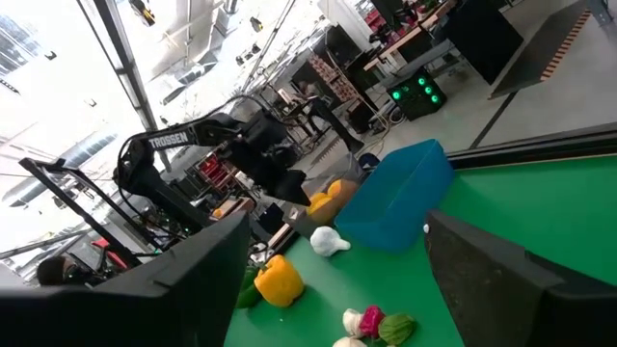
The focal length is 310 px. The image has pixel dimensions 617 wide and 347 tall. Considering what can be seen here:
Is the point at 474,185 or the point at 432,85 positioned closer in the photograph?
the point at 474,185

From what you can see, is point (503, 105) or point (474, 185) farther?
point (503, 105)

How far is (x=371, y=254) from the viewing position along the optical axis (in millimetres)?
493

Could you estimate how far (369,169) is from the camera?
747 mm

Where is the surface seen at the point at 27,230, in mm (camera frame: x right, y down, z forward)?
(-3279, 690, 3633)

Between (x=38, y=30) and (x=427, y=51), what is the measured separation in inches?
131.13

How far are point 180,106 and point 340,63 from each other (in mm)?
2274

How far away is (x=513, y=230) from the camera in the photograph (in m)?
0.330

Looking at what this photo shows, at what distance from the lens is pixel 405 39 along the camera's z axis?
125.43 inches

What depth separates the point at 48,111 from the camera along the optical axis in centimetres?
323.4

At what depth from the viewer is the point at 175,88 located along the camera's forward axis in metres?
4.313

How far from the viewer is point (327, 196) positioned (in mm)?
674

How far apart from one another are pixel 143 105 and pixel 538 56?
407.2cm

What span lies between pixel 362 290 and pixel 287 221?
306 millimetres

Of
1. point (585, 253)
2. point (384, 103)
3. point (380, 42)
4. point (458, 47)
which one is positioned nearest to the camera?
point (585, 253)

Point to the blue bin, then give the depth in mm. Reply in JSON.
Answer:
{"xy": [400, 197], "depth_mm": 430}

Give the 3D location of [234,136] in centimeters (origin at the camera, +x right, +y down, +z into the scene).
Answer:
(-14.1, -6.9, 60.6)

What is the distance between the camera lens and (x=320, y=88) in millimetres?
4350
